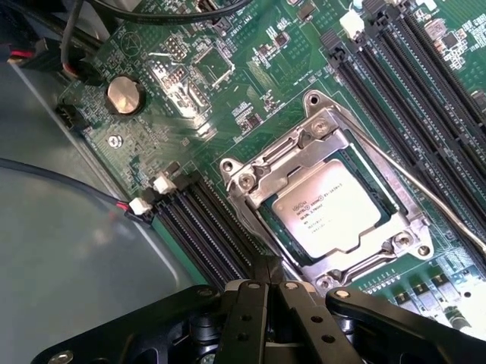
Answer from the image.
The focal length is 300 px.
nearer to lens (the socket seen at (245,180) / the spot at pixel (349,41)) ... the spot at pixel (349,41)
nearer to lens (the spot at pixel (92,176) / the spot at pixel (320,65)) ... the spot at pixel (320,65)
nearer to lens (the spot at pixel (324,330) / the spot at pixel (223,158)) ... the spot at pixel (324,330)
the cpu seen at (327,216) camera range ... 14.8 cm
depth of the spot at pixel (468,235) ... 14.0 cm
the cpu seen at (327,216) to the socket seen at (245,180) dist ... 4.5 cm
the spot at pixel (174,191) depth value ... 15.6 cm
